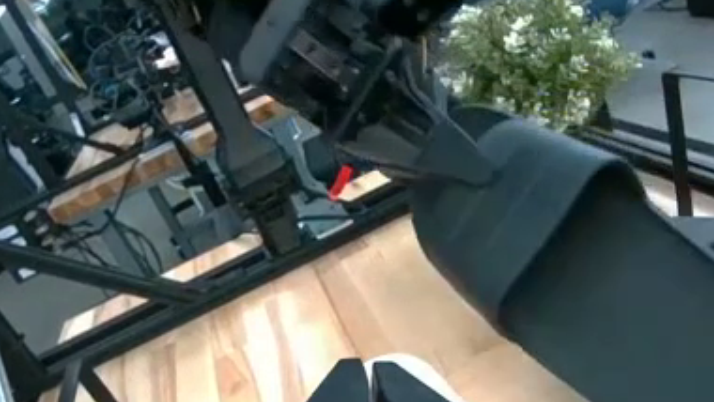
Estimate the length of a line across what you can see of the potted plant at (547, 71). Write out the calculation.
Real span ≈ 14.3 cm
Edges: (482, 6), (591, 114)
Span in the image = √((591 - 482)² + (114 - 6)²) = 153 px
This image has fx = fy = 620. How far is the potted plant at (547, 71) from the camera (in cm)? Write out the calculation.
Depth = focal length · real span / span in the image = 620 · 14.3 / 153 = 57.9 cm
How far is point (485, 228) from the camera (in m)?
0.301
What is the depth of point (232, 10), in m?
0.347
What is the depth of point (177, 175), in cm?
173.5
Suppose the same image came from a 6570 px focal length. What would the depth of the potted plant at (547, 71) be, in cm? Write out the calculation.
Depth = focal length · real span / span in the image = 6570 · 14.3 / 153 = 614.1 cm
